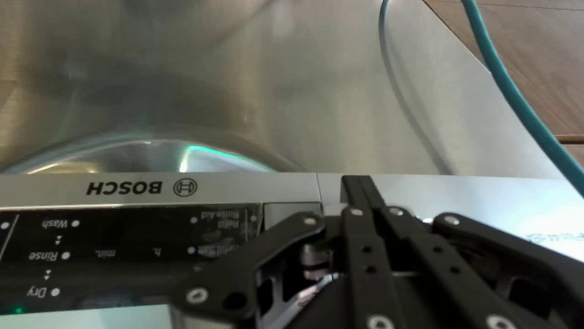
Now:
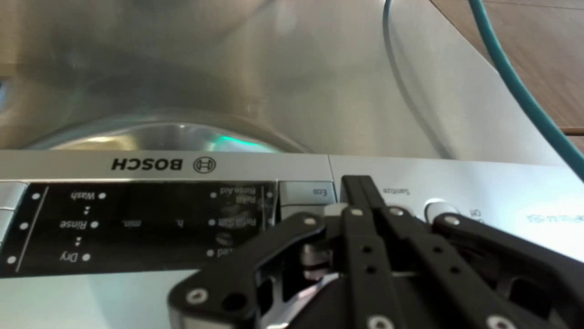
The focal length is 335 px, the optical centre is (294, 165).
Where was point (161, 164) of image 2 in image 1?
[139, 188]
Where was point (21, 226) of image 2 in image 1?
out of view
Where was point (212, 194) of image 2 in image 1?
[193, 219]
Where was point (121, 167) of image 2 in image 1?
[97, 192]
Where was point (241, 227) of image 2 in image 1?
[223, 255]
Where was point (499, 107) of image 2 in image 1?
[497, 115]
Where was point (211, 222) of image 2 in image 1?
[190, 250]
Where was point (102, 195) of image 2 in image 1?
[75, 223]
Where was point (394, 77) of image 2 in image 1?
[389, 86]
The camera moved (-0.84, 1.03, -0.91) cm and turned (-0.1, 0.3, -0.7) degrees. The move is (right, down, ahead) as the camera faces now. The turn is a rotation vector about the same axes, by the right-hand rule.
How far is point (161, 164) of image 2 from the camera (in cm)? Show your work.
Same point in image 1: (139, 188)
Lens distortion: small
Corrected for the turn = (139, 188) rotated by (0.1, -0.3, 0.7) degrees = (137, 186)
Shift in x = 137 - 161 = -24 px
Pixels from centre = 137 - 294 = -157 px
Depth = (focal length * move right - pixels from centre * move ahead) / shift = (335 * (-0.84) - (-157) * (-0.91)) / (-24) = (-281.4 - 142.87) / (-24) = -424.27 / (-24) = 17.7 cm
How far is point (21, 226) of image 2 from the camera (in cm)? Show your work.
Same point in image 1: out of view, so can't triangulate
Depth by eye: about 14.8 cm
